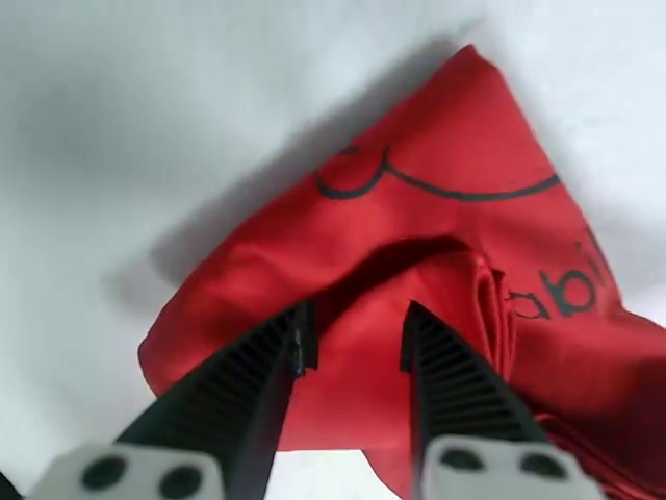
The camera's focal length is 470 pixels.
Going straight from the surface at (332,168) to the surface at (339,155) covers 0.6 centimeters.
In this photo, of the surface at (344,484) and the surface at (339,155), the one closer to the camera is the surface at (339,155).
The depth at the red shirt at (438,208) is 14.3 centimeters.
The surface at (387,253) sits 14.7 centimeters from the camera.
The camera is separated from the surface at (270,332) by 11.9 centimeters.
The distance from the red shirt at (438,208) to the surface at (117,219) is 11.1 centimeters.
